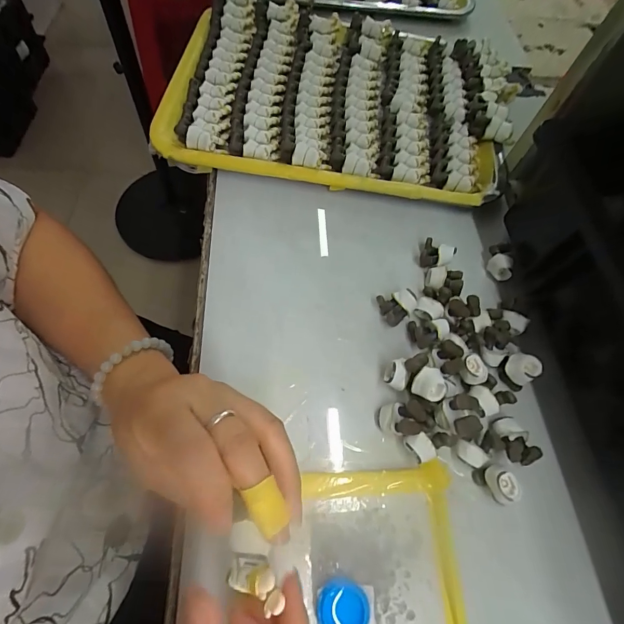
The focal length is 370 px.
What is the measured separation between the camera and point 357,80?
1.300 feet

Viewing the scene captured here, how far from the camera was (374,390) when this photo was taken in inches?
11.24

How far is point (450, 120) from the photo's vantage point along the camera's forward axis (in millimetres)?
381

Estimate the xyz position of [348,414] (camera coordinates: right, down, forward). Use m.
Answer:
(0.026, 0.074, 0.276)

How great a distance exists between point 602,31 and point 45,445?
447mm

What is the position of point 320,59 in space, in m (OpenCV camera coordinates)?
(0.009, -0.290, 0.412)

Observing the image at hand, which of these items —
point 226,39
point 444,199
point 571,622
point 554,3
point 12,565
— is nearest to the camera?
point 12,565

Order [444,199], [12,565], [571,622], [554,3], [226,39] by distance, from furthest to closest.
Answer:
[554,3] → [226,39] → [444,199] → [571,622] → [12,565]

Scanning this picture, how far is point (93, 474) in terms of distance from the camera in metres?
0.277

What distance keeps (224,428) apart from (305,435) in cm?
10.0

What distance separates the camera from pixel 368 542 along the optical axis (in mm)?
243

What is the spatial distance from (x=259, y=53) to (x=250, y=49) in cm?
1.7

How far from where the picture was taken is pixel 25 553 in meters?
0.186

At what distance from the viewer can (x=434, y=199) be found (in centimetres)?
34.6

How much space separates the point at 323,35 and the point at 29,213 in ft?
1.235

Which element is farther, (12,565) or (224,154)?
(224,154)

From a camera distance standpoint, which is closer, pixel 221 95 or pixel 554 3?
pixel 221 95

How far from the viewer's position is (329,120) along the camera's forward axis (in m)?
0.384

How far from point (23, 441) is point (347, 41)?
494 mm

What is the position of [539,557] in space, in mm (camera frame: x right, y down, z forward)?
(145, 156, 252)

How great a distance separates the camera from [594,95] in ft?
0.935

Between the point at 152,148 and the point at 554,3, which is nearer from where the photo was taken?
the point at 152,148
